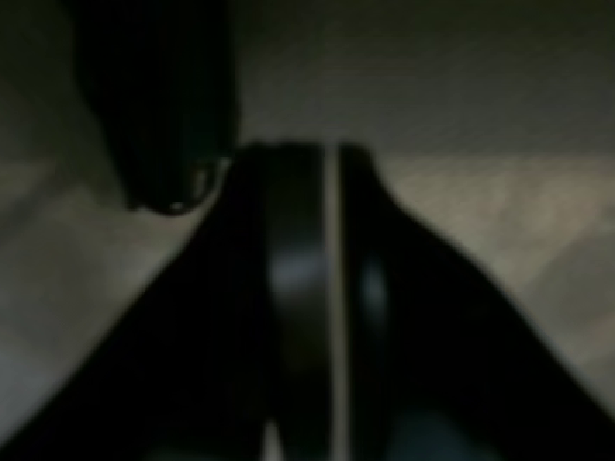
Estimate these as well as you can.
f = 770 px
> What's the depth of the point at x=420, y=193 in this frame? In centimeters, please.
70.7 centimeters
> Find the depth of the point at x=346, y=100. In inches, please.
25.5 inches
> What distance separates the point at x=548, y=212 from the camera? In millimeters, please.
725 millimeters
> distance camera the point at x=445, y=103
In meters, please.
0.651 meters
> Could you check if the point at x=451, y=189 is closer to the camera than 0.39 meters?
no
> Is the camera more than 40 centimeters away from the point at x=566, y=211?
yes
